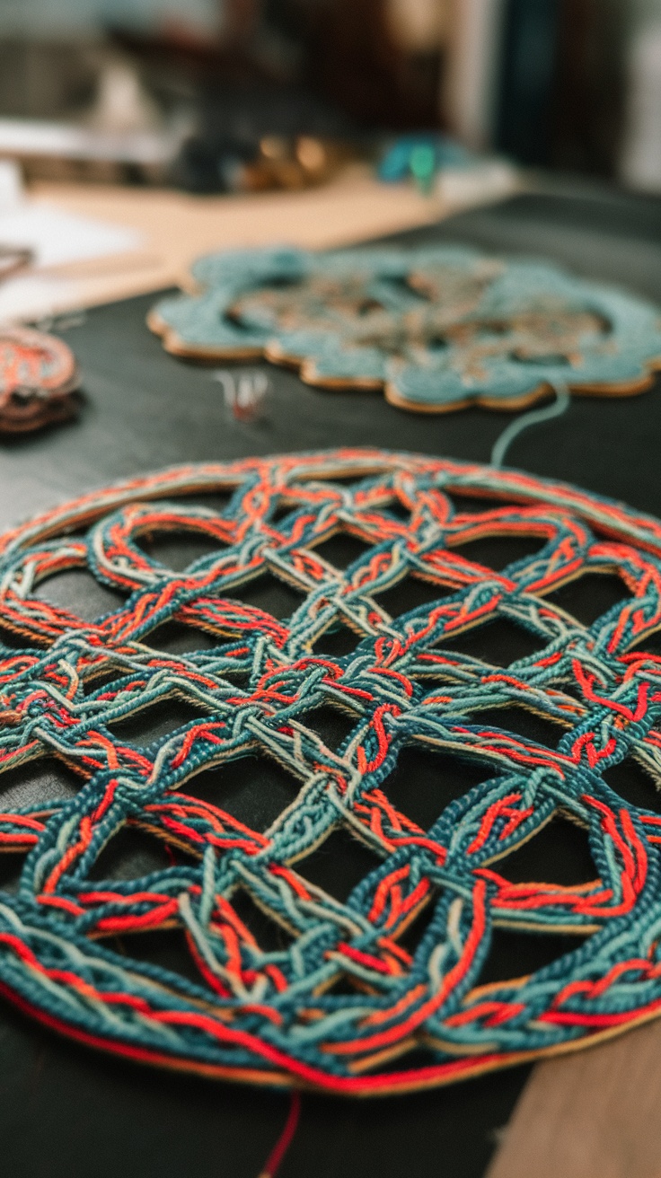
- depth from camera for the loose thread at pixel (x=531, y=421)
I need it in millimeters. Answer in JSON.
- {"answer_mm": 582}
